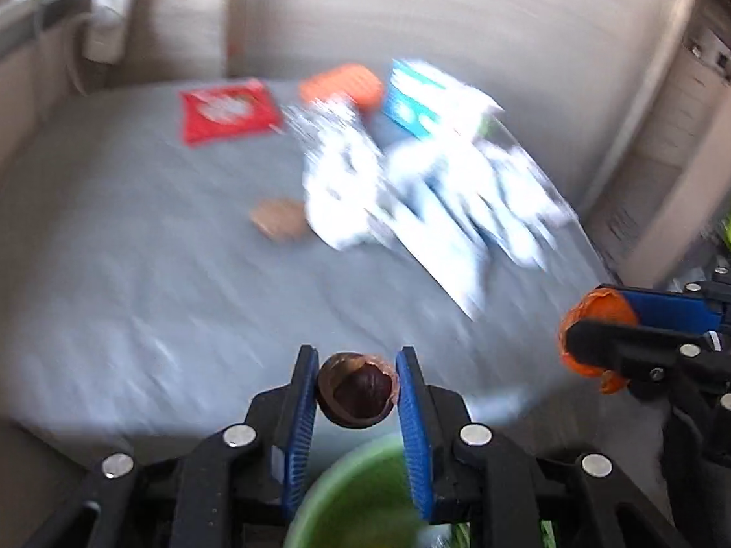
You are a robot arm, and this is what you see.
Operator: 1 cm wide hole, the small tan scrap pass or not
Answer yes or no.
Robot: no
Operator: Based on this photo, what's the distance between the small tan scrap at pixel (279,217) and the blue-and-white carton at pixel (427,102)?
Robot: 20.4 cm
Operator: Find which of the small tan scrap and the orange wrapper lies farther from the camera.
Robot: the orange wrapper
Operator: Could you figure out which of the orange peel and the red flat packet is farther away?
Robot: the red flat packet
